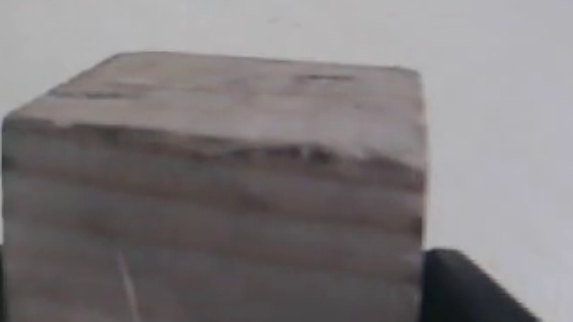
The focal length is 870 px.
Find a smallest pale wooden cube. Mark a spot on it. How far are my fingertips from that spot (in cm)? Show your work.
Where the fingertips would meet: pixel (208, 302), depth ≈ 12.0 cm
Smallest pale wooden cube: pixel (212, 214), depth ≈ 10.3 cm
Forward = object depth - fingertip depth = 10.3 - 12.0 = -1.7 cm
Right of the fingertips ≈ 0.1 cm
Down from the fingertips ≈ -1.5 cm
Distance = √(forward² + right² + down²) = √((-1.7)² + 0.1² + (-1.5)²) = 2.3 cm
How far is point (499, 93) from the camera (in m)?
0.251
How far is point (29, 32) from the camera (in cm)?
25.6
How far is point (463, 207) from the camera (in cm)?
25.6
